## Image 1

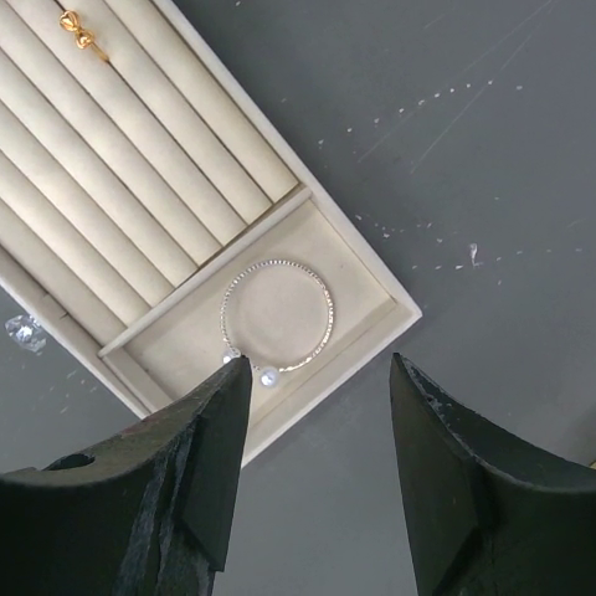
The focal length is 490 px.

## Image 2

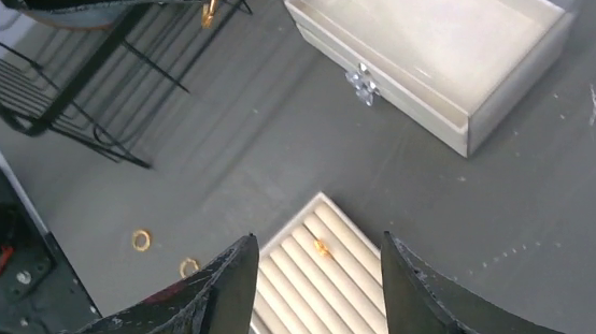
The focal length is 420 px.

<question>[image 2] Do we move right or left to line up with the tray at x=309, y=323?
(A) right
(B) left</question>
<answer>(B)</answer>
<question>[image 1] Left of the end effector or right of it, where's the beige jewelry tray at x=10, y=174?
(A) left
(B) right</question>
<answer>(A)</answer>
